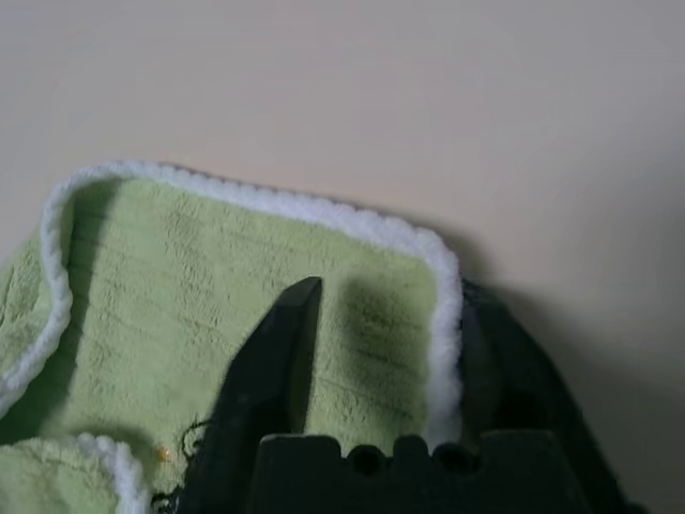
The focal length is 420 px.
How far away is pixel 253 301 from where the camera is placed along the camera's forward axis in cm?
14.9

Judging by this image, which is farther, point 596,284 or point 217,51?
point 217,51

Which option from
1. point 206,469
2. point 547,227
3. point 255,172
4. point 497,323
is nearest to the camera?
point 206,469

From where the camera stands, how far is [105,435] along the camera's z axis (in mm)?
157

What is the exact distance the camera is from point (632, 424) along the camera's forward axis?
0.105 meters

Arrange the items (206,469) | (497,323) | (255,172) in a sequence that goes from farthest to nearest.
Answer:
(255,172), (497,323), (206,469)

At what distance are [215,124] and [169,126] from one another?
32 mm

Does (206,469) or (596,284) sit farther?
(596,284)

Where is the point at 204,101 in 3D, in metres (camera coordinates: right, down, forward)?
(-0.066, -0.079, 0.209)

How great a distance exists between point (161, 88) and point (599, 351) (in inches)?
9.25

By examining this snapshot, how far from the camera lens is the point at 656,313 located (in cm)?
10.8

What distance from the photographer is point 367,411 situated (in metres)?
0.122

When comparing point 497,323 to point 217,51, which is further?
point 217,51

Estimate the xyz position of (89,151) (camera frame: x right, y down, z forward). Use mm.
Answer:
(-144, -63, 242)

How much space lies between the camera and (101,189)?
0.207m

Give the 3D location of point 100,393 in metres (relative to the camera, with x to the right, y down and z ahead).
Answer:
(-0.092, 0.051, 0.162)

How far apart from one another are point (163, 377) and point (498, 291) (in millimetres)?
118

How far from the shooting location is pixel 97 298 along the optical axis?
0.579ft

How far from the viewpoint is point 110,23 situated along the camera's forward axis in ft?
0.895

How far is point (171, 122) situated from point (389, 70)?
0.386ft

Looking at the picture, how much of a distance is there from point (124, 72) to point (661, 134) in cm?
26.6

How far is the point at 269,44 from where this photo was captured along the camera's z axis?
0.652 ft
